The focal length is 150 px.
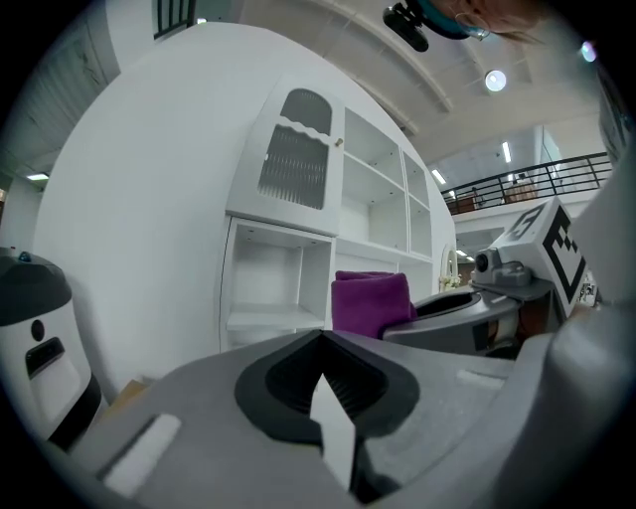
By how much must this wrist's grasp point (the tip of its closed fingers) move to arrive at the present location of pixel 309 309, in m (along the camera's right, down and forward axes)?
(-0.046, 0.131, 0.392)

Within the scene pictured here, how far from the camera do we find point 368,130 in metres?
0.627

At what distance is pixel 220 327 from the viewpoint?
0.924ft

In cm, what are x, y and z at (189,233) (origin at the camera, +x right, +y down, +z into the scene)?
(-47.9, -8.5, 44.2)

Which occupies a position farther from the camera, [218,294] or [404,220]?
[404,220]

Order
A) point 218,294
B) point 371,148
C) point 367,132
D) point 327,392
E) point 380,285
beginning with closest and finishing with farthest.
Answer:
1. point 380,285
2. point 218,294
3. point 327,392
4. point 367,132
5. point 371,148

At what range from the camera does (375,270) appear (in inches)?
34.03

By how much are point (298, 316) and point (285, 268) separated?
230mm

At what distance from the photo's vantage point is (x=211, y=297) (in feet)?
1.536

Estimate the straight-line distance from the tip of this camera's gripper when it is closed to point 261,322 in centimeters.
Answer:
29.8

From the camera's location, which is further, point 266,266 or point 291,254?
point 291,254

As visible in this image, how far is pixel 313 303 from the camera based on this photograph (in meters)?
0.483

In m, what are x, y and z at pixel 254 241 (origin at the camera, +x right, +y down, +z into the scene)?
(-0.238, -0.056, 0.516)

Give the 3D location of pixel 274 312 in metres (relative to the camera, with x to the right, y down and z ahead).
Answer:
(-0.144, 0.177, 0.445)

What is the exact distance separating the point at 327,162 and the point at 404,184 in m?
0.474

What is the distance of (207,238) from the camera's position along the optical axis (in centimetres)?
47.3

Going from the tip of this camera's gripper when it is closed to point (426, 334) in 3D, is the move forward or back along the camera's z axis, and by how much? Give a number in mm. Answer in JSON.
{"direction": "back", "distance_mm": 31}

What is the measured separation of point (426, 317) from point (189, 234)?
671 mm

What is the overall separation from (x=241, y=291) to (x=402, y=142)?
6.123ft

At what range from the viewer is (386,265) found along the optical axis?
0.915 meters

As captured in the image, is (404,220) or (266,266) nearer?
(266,266)

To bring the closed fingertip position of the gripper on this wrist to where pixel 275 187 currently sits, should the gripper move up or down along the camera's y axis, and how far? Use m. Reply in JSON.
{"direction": "up", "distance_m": 0.227}

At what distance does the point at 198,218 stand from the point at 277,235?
0.352m

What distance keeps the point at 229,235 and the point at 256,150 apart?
0.755 ft

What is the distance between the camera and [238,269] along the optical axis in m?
0.523

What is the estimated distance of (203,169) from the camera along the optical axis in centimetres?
46.1

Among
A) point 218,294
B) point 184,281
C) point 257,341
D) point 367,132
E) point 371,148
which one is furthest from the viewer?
point 371,148
